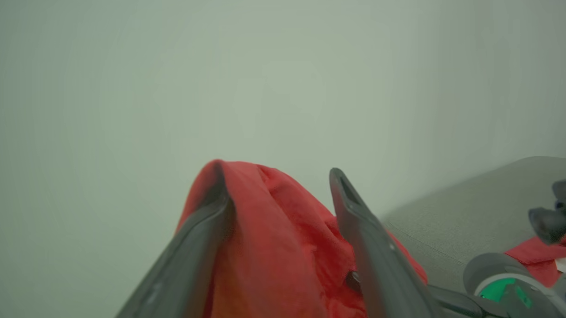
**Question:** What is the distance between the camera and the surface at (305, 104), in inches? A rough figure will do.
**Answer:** 22 in

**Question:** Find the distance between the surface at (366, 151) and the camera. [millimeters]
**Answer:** 660 mm

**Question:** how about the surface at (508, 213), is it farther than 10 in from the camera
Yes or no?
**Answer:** yes

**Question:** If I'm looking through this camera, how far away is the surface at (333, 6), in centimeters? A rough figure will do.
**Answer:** 52 cm

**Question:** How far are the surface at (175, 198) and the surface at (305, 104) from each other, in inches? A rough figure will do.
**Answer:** 14 in

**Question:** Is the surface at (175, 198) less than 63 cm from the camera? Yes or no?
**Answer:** yes

